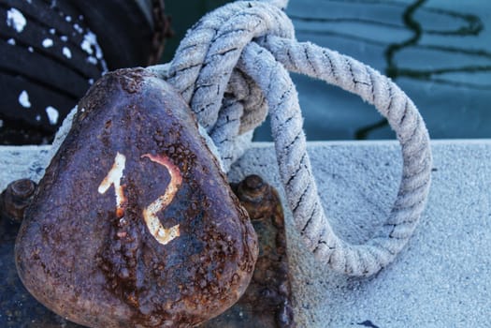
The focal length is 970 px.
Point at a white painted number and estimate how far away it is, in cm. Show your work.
Pixel: (153, 205)
Edges: (114, 158), (179, 235)
Size in pixels = √((179 - 114)² + (235 - 158)²) = 101 px
Actual size ≈ 11.0 cm
Distance from the camera = focal length · actual size / size in pixels = 970 · 11.0 / 101 = 105.6 cm
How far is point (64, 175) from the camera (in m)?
1.061
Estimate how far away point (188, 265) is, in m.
1.055
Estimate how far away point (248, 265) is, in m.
1.087
